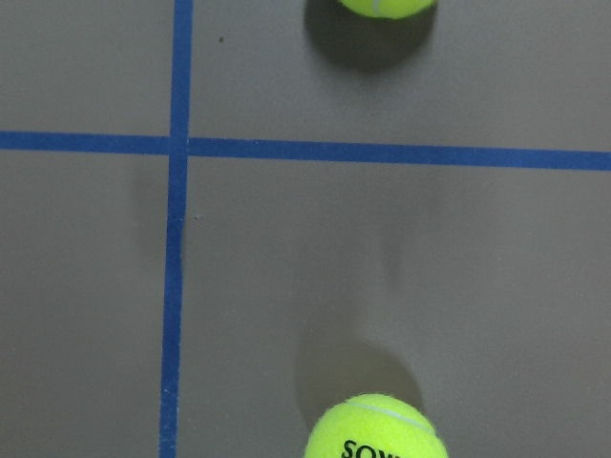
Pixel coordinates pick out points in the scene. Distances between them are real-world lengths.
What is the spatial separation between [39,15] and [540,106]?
0.237 metres

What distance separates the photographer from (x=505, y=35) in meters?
0.205

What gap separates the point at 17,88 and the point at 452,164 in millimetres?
206

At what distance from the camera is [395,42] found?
0.205 m

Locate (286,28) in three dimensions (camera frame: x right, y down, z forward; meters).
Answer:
(-0.009, -0.092, 0.203)

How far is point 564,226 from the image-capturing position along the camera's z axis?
0.214 metres

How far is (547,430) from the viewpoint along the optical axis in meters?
0.224

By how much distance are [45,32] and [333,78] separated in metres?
0.134

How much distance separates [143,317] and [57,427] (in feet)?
0.234

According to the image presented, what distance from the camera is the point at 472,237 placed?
0.213 meters

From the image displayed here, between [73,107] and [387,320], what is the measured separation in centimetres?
18.0

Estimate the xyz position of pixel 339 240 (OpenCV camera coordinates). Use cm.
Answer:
(1.6, 0.7, 21.2)

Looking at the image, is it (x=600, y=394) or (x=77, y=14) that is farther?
(x=600, y=394)

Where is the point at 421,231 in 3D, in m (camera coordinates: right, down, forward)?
(0.056, 0.002, 0.213)

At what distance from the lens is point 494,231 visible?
213mm

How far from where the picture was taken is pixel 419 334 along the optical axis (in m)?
0.217

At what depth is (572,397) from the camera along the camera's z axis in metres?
0.222

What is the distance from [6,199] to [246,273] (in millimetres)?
118

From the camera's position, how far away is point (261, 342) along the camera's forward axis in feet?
0.708
